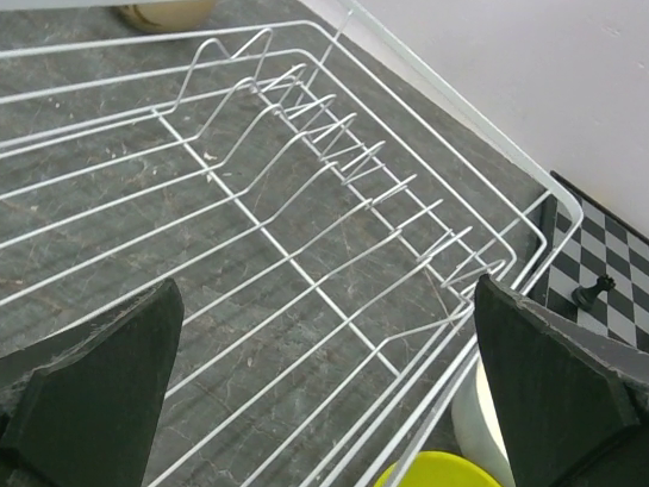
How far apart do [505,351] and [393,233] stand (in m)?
0.343

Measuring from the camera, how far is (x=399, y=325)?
405 mm

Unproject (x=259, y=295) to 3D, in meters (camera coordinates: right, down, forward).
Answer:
(-0.046, 0.037, 0.364)

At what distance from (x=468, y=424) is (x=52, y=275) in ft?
0.869

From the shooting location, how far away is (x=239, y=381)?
319 mm

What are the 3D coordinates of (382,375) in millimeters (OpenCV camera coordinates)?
(42, 94, 368)

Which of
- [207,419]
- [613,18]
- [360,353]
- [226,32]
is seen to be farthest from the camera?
[613,18]

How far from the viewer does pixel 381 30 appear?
0.460 metres

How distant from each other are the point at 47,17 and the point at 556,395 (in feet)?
1.658

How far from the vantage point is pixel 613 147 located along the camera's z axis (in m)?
0.629

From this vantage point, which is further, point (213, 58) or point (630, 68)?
point (630, 68)

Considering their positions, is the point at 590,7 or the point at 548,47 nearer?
the point at 590,7

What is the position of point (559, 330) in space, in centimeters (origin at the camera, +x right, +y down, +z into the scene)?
(4.7, 1.7, 10.1)

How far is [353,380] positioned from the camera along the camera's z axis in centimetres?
35.5

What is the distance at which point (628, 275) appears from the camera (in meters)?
0.575

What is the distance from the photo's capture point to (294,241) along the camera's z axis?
1.351 ft

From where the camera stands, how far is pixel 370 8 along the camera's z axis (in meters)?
0.677

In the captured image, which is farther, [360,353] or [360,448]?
[360,353]

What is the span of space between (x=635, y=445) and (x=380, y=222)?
0.405m

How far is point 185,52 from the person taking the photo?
50.2cm

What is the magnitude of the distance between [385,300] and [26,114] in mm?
302

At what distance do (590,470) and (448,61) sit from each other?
0.657 m

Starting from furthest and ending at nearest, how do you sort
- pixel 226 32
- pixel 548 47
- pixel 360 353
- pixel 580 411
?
pixel 548 47 > pixel 226 32 > pixel 360 353 > pixel 580 411
